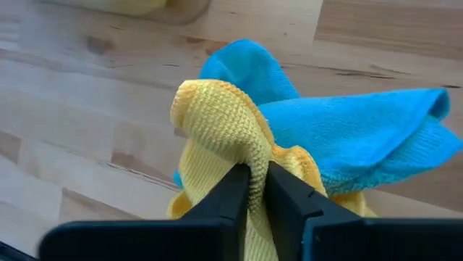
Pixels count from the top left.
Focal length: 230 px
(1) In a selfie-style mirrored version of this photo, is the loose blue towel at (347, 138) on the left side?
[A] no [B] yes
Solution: [B] yes
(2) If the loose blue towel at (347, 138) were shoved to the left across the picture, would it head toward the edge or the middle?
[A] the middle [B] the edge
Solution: [A] the middle
